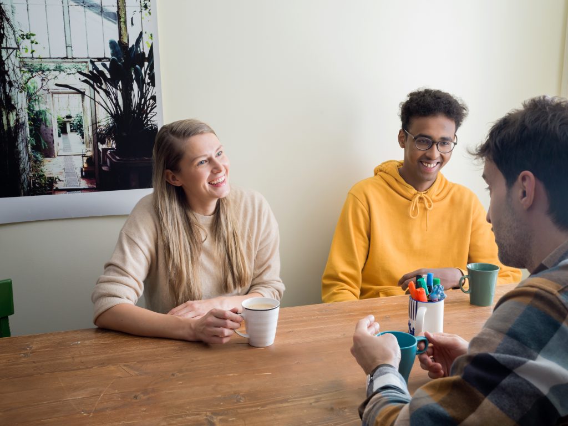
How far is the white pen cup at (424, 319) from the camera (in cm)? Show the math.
Edges: (415, 300), (415, 336)
Real span ≈ 9.3 cm
Span in the image = 336 − 300 = 36 px
Focal length ≈ 480 px
Depth = focal length × real span ÷ span in the image = 480 × 9.3 ÷ 36 = 124.0 cm
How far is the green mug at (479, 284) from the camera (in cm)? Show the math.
Edges: (479, 262), (479, 306)
Real span ≈ 13.1 cm
Span in the image = 306 − 262 = 44 px
Depth = focal length × real span ÷ span in the image = 480 × 13.1 ÷ 44 = 142.9 cm
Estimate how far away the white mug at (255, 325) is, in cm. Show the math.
Edges: (257, 297), (257, 347)
Real span ≈ 12.4 cm
Span in the image = 347 − 297 = 50 px
Depth = focal length × real span ÷ span in the image = 480 × 12.4 ÷ 50 = 119.0 cm
